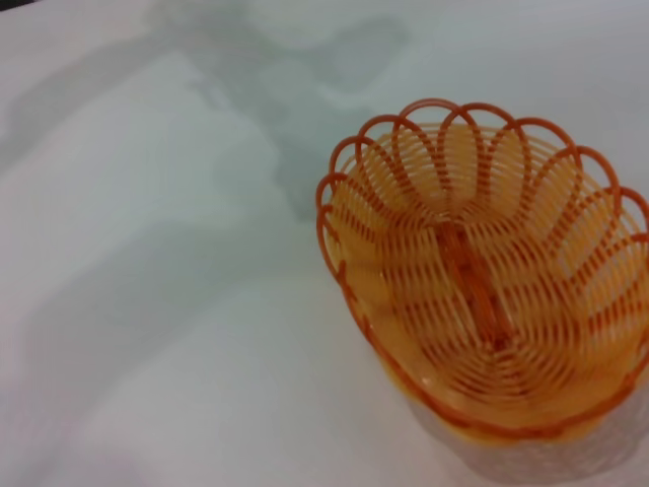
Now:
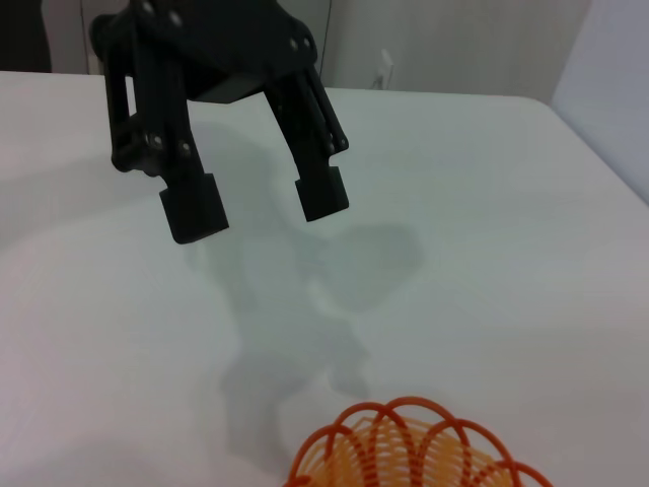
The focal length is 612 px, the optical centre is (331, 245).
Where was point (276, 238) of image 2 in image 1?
[282, 58]
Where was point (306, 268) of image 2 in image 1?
[316, 71]
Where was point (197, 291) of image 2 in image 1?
[226, 114]
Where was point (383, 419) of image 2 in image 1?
[400, 128]
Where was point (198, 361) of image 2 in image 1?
[244, 160]
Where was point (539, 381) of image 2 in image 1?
[547, 93]
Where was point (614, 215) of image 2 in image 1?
out of view
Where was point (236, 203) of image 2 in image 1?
[239, 42]
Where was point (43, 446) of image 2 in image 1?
[141, 242]
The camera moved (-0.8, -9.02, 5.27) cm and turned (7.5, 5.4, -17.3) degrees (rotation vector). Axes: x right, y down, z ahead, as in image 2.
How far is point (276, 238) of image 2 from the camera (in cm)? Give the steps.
Same point in image 1: (282, 58)
Lens distortion: small
Corrected for the turn = (282, 58) rotated by (-7.5, -5.4, 17.3) degrees = (272, 126)
Disparity in y = 126 − 238 = -112 px
Pixels from centre = 126 − 245 = -119 px
Depth = (focal length × move down − pixels from centre × move ahead) ÷ disparity = (612 × (-9.02) − (-119) × 5.27) ÷ (-112) = (-5520.24 − (-627.13)) ÷ (-112) = -4893.11 ÷ (-112) = 43.7 cm
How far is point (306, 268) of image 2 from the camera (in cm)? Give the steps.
Same point in image 1: (316, 71)
Lens distortion: small
Corrected for the turn = (316, 71) rotated by (-7.5, -5.4, 17.3) degrees = (299, 148)
Disparity in y = 148 − 268 = -120 px
Pixels from centre = 148 − 245 = -97 px
Depth = (focal length × move down − pixels from centre × move ahead) ÷ disparity = (612 × (-9.02) − (-97) × 5.27) ÷ (-120) = (-5520.24 − (-511.19)) ÷ (-120) = -5009.05 ÷ (-120) = 41.7 cm
